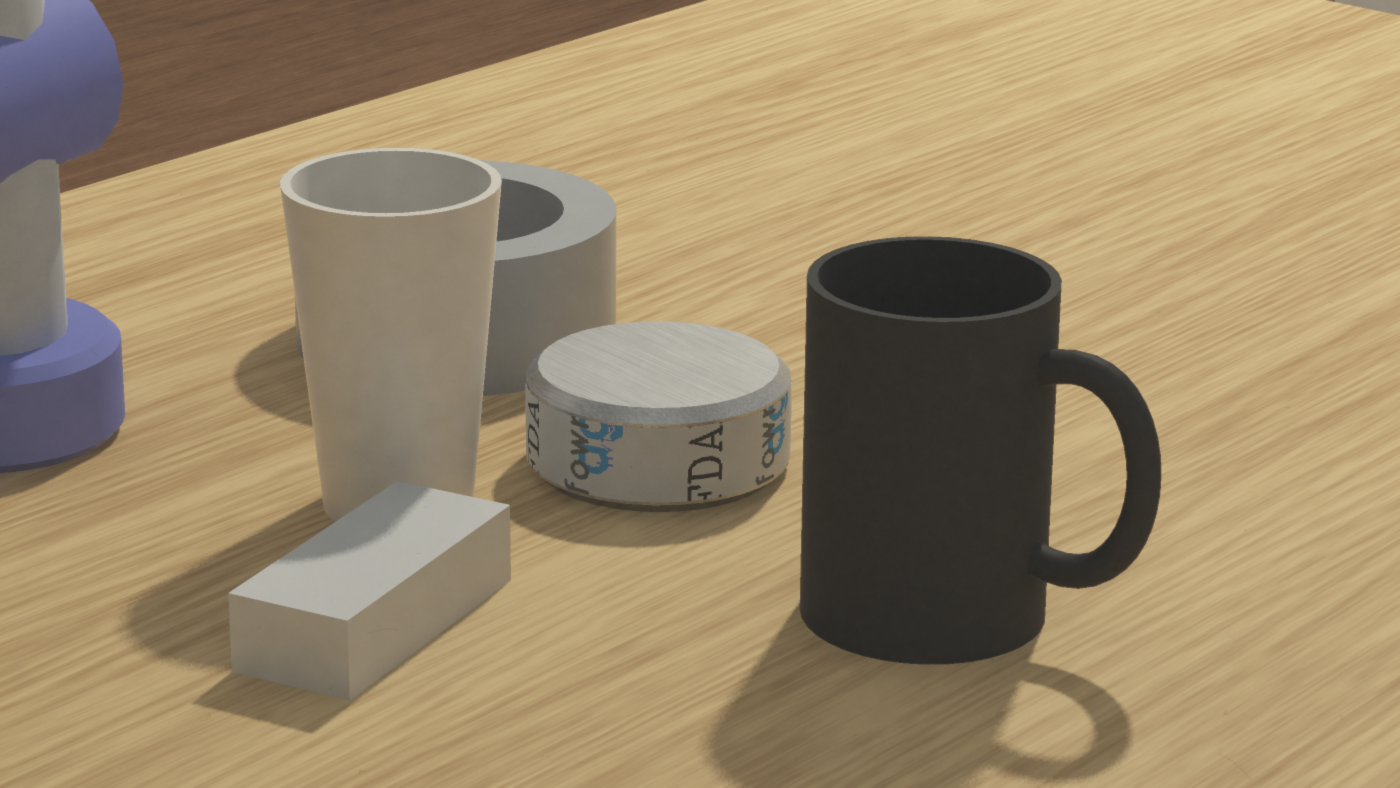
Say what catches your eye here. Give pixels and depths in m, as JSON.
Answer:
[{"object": "mug", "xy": [946, 450], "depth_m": 0.990}, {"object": "can", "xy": [658, 416], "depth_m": 1.100}]

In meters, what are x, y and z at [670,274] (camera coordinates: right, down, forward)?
(-0.011, -0.044, 1.320)

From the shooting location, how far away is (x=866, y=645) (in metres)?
1.02

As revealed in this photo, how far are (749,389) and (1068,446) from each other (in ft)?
0.39

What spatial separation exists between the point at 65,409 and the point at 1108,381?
1.147 ft

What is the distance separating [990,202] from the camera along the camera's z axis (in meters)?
1.40

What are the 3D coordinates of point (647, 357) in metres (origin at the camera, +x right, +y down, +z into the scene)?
(-0.017, -0.012, 1.142)

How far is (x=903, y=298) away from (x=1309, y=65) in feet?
1.94

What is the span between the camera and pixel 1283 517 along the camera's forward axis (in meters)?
1.11

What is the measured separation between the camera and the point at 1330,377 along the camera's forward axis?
4.029ft

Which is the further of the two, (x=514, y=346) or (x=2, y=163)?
(x=514, y=346)

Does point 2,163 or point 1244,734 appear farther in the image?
point 2,163

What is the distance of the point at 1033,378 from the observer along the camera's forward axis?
0.99 m

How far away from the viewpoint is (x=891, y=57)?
5.223ft

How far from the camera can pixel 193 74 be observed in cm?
374.3

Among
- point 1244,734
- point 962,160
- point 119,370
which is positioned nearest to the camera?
point 1244,734

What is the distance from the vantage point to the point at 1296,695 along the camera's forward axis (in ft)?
3.27

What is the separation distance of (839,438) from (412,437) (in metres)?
0.15
